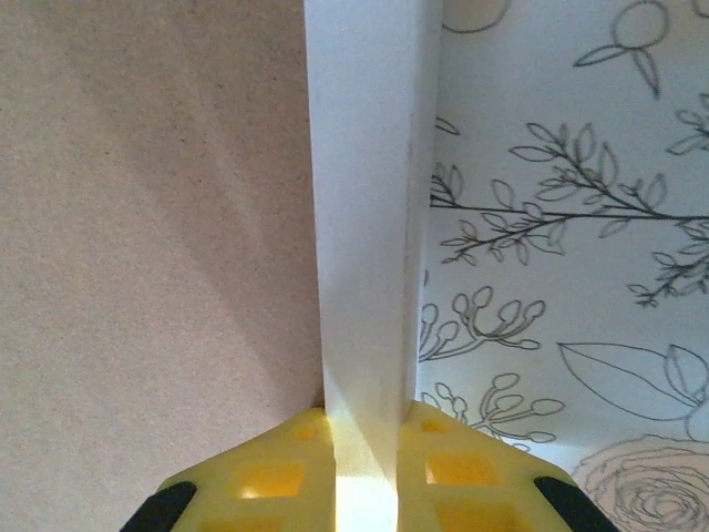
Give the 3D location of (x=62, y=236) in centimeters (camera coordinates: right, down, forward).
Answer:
(-7.3, -0.7, 10.6)

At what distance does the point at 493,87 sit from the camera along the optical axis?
0.065 meters

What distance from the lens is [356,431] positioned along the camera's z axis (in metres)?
0.093

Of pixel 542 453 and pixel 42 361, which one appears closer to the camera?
pixel 542 453

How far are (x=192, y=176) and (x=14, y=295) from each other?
7.1 centimetres

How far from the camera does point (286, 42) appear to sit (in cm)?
7.4

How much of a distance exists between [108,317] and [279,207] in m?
0.062

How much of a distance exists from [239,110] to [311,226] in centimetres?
2.6

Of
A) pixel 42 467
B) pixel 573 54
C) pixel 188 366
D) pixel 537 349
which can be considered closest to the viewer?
pixel 573 54

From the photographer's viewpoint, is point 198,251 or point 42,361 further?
point 42,361

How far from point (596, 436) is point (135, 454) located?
0.436ft

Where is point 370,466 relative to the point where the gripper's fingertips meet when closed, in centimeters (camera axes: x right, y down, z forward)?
(0.2, 0.9, 0.3)

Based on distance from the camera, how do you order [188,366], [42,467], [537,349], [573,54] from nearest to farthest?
[573,54] < [537,349] < [188,366] < [42,467]

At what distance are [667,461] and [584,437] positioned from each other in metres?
0.015

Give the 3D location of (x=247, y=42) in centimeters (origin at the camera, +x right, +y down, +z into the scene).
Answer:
(-1.9, -3.9, 7.5)

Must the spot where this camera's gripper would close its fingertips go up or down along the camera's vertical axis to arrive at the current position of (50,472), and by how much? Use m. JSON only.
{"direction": "down", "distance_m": 0.039}

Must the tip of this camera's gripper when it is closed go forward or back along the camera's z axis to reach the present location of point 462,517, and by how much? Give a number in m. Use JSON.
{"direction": "back", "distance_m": 0.035}

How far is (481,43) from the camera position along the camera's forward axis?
6.3 centimetres

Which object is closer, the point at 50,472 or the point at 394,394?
the point at 394,394

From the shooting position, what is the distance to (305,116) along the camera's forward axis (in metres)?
0.079

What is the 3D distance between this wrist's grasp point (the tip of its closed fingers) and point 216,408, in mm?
47

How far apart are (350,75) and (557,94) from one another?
0.031 meters

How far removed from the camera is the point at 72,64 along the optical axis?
0.280ft

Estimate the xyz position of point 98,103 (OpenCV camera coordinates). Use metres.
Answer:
(-0.053, -0.033, 0.088)

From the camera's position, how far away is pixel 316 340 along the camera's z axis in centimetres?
10.0

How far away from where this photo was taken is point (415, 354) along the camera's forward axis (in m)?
0.089

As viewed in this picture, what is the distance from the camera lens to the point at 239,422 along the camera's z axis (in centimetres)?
11.8
